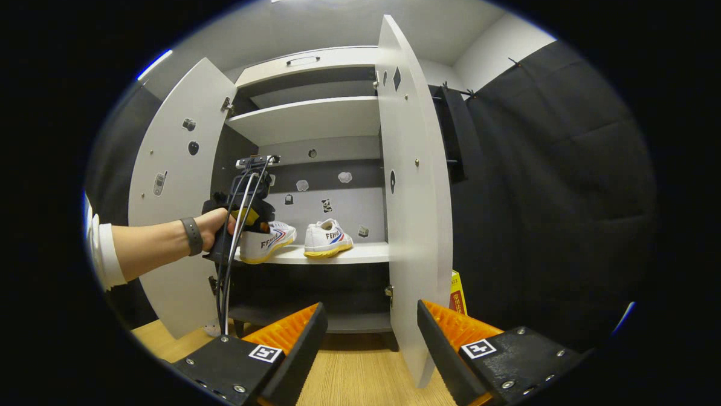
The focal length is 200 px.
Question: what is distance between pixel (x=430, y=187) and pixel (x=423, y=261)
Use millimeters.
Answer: 84

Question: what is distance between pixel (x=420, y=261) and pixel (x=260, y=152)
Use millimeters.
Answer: 790

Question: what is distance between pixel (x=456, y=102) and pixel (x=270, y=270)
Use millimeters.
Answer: 1432

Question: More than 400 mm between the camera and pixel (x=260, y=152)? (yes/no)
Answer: Yes.

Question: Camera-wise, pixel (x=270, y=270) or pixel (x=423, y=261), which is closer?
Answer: pixel (x=423, y=261)

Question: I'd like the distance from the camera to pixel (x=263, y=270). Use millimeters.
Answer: 646

